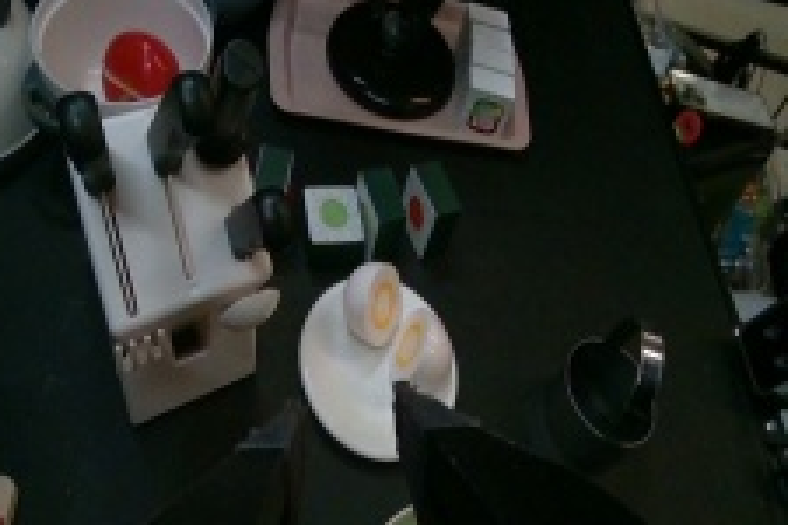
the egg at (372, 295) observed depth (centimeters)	33.2
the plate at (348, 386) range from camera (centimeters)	33.7
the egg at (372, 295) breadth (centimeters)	3.6
